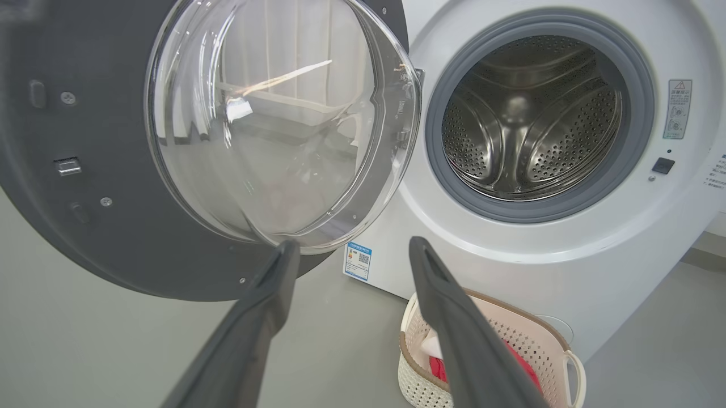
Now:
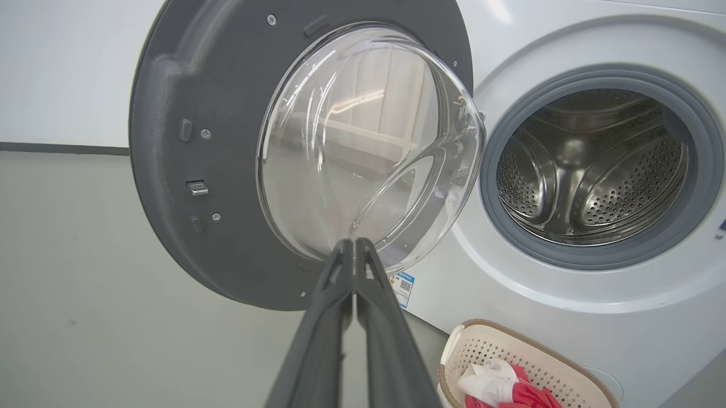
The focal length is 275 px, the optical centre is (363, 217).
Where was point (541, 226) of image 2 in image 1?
[491, 187]
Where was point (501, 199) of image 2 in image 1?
[452, 163]
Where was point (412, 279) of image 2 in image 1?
[369, 251]
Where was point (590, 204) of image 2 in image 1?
[534, 160]
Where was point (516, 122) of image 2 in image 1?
[456, 78]
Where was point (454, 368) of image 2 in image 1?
[417, 332]
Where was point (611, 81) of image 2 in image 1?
[544, 28]
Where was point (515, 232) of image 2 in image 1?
[465, 194]
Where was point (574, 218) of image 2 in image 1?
[521, 176]
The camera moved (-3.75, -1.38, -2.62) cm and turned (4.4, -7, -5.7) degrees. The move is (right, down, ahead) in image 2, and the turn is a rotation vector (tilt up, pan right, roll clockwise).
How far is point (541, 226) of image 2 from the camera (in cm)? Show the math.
In image 1: (491, 187)
Lens distortion: small
With the camera's turn undone = (491, 187) rotated by (-4.4, 7, 5.7) degrees = (535, 222)
Parallax in x = 535 − 541 = -6 px, too small to triangulate
Depth by eye ≈ 56.5 cm
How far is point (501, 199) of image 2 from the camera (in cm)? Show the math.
In image 1: (452, 163)
Lens distortion: small
With the camera's turn undone = (452, 163) rotated by (-4.4, 7, 5.7) degrees = (494, 194)
Parallax in x = 494 − 501 = -7 px, too small to triangulate
Depth by eye ≈ 58.1 cm
